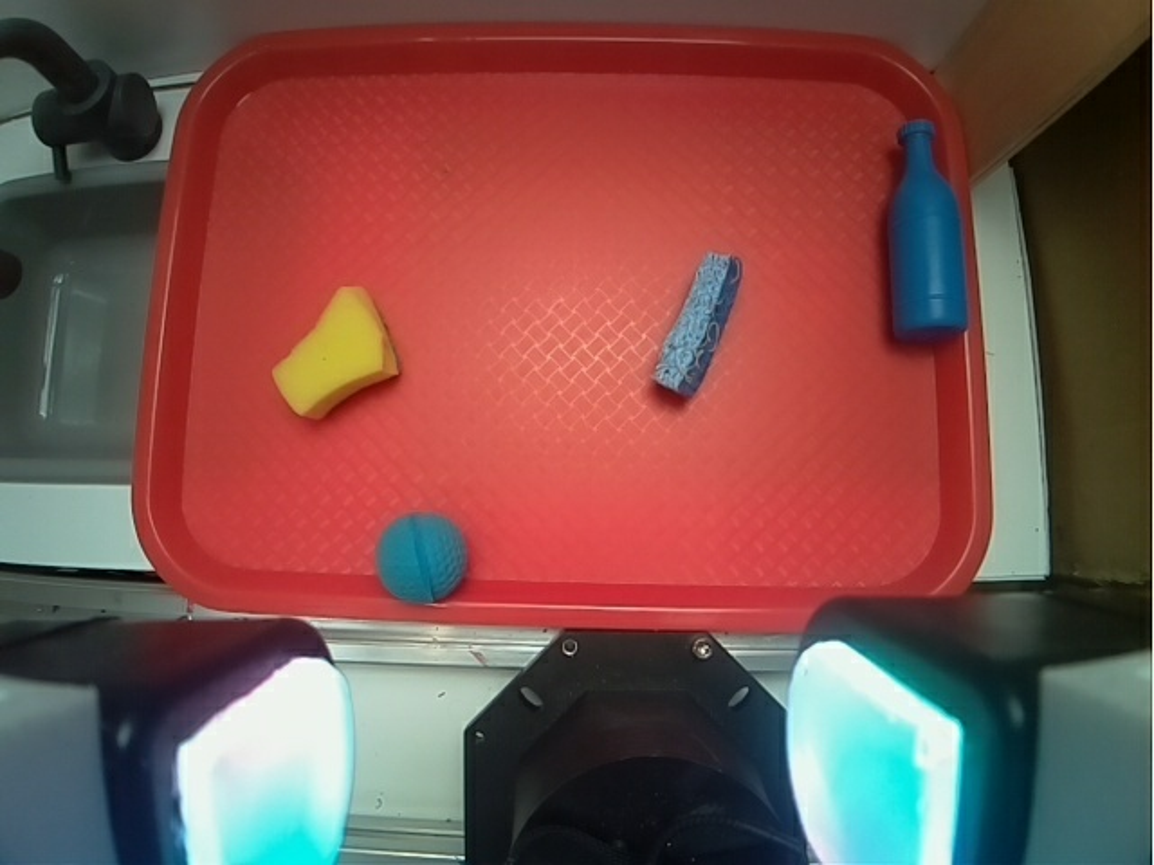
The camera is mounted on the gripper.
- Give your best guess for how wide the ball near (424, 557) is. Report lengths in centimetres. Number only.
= 3.9
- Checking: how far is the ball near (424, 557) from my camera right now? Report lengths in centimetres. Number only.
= 25.3
